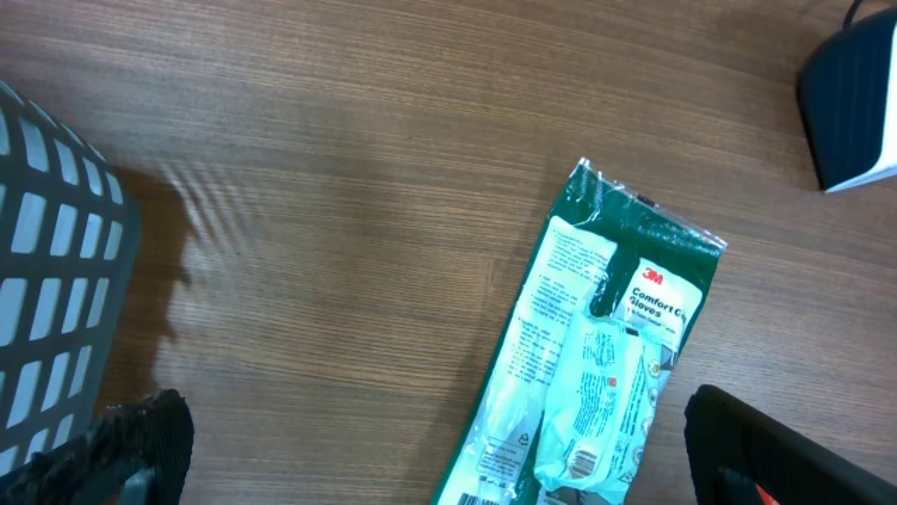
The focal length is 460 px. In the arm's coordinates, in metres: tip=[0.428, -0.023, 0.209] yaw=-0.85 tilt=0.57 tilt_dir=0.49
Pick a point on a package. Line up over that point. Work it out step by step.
Package: pixel (618, 254)
Where the gripper would land: (401, 334)
Gap right in the picture ≈ 0.154 m
Gap up in the picture ≈ 0.057 m
Picture right, in the arm's axes = (cos(yaw), sin(yaw)) = (cos(-0.85), sin(-0.85)) = (0.660, -0.751)
Picture up, in the arm's axes = (-sin(yaw), cos(yaw)) = (0.751, 0.660)
Move = gap right * picture right + gap up * picture up = 0.154 * (0.660, -0.751) + 0.057 * (0.751, 0.660) = (0.144, -0.078) m
Target = tip + move = (0.428, -0.023) + (0.144, -0.078) = (0.572, -0.101) m
Length of the move = sqrt(0.144^2 + (-0.078)^2) = 0.164 m
Lined up to begin with (within 0.02 m)? 0.164 >= 0.02, so no
